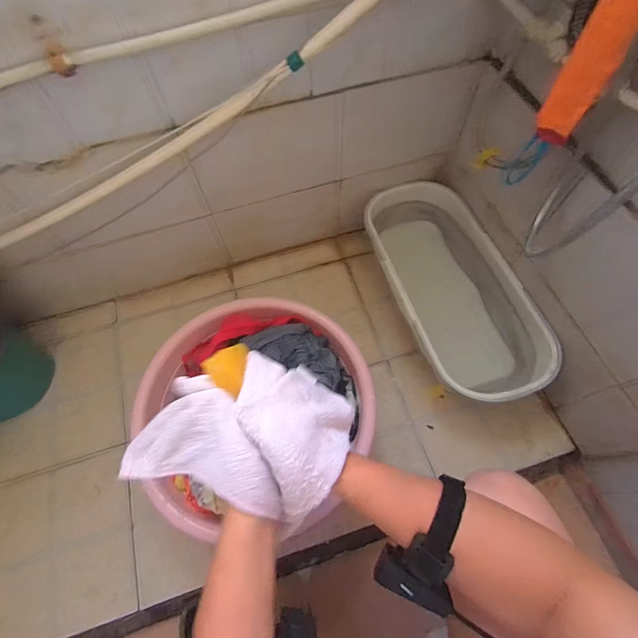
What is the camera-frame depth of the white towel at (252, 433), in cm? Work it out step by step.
Opposite edges: (155, 416), (338, 478)
Real size across the line of sight ≈ 19.5 cm
Size in pixels = √((338 − 155)² + (478 − 416)²) = 193 px
Focal length ≈ 350 px
Distance from the camera = focal length × real size / size in pixels = 350 × 19.5 / 193 = 35.4 cm
